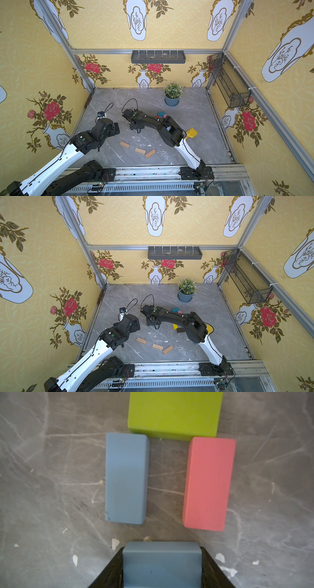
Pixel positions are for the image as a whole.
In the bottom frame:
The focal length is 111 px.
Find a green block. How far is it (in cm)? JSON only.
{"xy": [175, 414], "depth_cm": 7.1}
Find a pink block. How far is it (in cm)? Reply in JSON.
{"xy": [209, 483], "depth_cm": 7.5}
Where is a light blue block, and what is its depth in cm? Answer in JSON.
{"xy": [161, 565], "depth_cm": 7.8}
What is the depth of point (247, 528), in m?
0.09
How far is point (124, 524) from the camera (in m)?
0.10
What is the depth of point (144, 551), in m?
0.08
